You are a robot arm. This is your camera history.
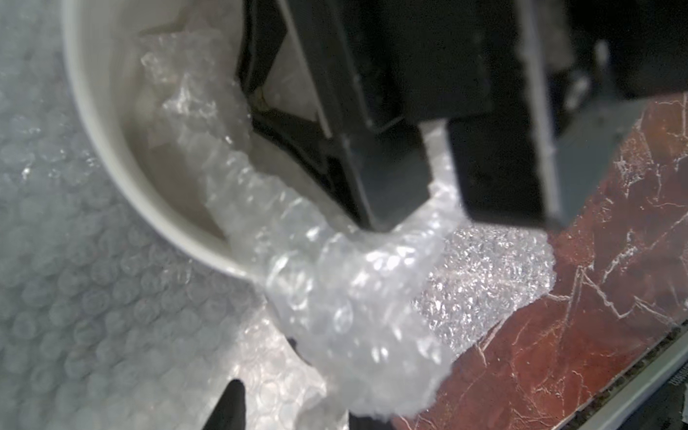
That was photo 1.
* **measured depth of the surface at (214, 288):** 13.7 cm
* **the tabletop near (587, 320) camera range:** 28.8 cm
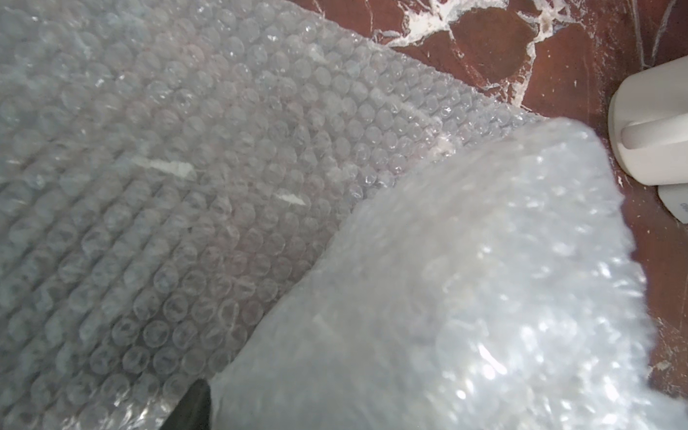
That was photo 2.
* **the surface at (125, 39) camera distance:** 11.3 cm
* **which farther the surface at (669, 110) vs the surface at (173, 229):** The surface at (669, 110)
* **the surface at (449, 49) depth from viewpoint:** 20.3 cm
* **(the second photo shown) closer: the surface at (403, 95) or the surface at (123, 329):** The surface at (123, 329)
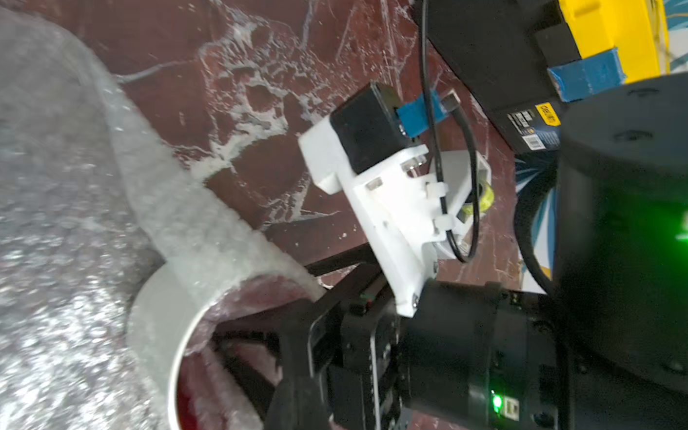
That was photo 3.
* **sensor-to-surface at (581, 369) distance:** 12.5 cm
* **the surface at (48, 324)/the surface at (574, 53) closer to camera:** The surface at (48, 324)
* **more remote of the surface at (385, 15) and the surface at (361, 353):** The surface at (385, 15)
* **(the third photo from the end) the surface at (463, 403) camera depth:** 21.8 cm
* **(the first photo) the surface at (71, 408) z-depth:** 11.0 cm
